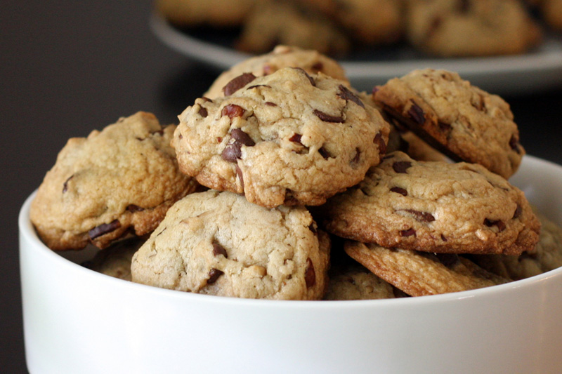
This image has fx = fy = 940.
Query: Please estimate how far the cookie at pixel 281,139 lies from the chocolate chip at pixel 420,215. [cm] Just the number.
Result: 5.0
Query: Depth to the melted chocolate chunk at pixel 237,83, please. [cm] Just the number.
Result: 32.1
Query: i need the depth for the round cookie at pixel 434,208
[cm] Just the number.
Result: 29.7
Query: Where along the depth axis is the cookie at pixel 281,139, counting from the camera (cm)? Just the number.
Result: 29.0
Query: How far away from the viewer does the chocolate chip at pixel 420,215 sit (cm)? Just the number.
Result: 29.6
